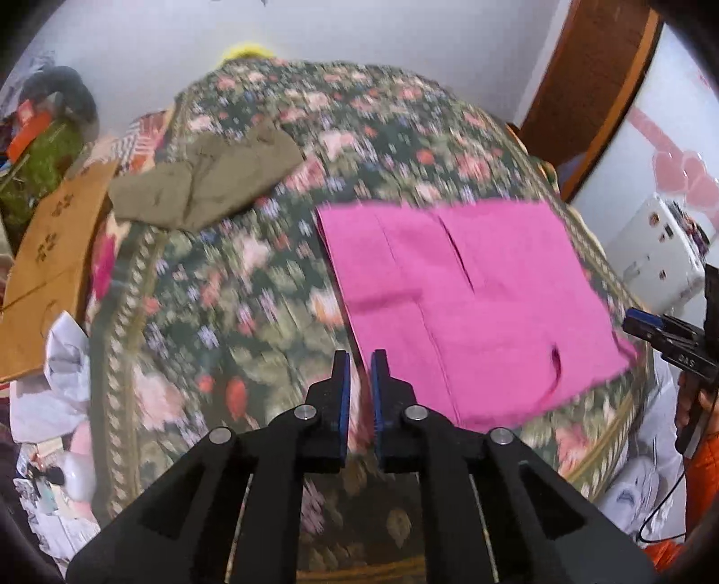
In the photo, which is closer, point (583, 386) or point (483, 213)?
point (583, 386)

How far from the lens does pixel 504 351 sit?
0.158m

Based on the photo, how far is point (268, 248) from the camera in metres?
0.257

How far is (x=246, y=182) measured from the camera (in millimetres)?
347

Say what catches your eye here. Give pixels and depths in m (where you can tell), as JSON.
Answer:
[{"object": "brown cardboard box", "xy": [49, 269]}, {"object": "olive garment", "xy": [206, 179], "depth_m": 0.371}, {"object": "floral bedspread", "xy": [215, 287], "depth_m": 0.271}, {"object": "pink pants", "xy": [472, 305], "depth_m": 0.180}]

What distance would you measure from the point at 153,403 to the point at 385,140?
427 mm

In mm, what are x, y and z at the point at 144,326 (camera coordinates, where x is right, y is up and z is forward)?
(-228, -39, 223)

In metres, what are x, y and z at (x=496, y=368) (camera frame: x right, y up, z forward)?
(0.082, -0.048, 0.149)

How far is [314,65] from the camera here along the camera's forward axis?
1.848 ft

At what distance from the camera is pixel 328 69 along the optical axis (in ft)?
1.870

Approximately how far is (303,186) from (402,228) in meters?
0.155

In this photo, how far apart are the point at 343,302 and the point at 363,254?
3.4cm

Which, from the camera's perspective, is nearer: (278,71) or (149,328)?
(149,328)

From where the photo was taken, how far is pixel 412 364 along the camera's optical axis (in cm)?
14.5

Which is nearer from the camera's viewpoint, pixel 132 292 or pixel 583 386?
pixel 583 386

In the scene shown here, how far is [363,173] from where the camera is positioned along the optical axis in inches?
11.91

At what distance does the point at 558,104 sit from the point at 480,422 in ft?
7.960

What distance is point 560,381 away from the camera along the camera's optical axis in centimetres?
14.6
